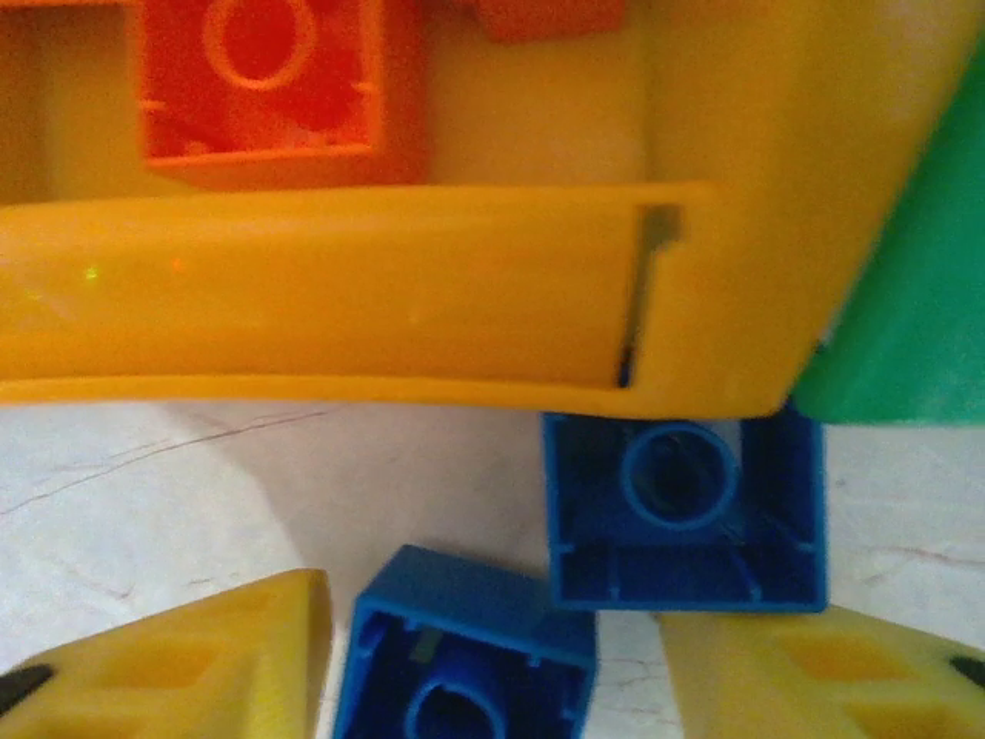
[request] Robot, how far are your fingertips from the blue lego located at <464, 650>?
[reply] 1.2 cm
